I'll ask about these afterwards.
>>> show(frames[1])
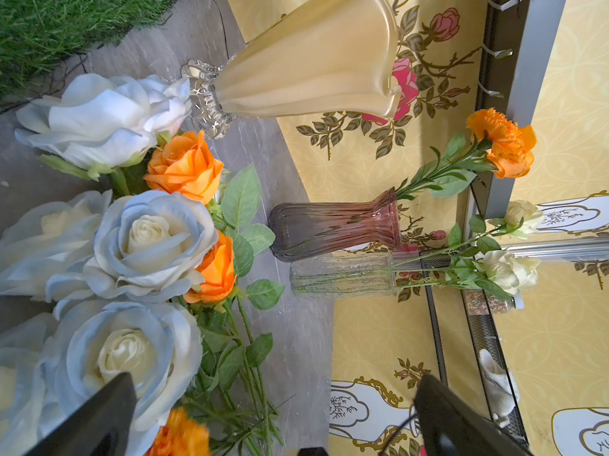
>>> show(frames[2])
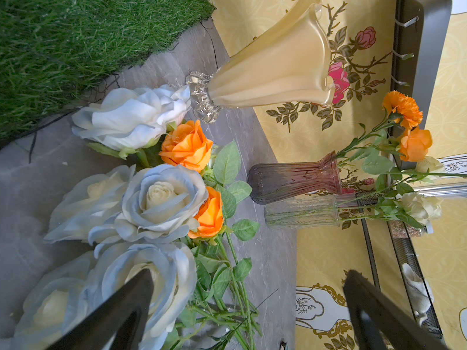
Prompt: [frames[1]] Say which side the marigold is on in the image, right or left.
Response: right

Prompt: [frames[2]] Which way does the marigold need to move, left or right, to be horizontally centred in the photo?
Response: left

